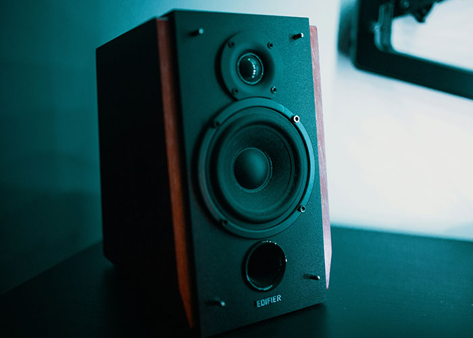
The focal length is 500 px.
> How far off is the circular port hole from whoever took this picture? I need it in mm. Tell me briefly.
Roughly 427mm.
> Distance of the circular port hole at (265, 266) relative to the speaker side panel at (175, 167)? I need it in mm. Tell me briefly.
Roughly 121mm in a straight line.
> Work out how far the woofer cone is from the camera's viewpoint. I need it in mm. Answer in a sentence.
It's 405mm away.
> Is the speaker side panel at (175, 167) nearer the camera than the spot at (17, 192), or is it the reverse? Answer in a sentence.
It looks like the speaker side panel at (175, 167) is nearer.
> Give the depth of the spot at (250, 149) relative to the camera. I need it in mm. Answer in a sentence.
It's roughly 407mm from the lens.
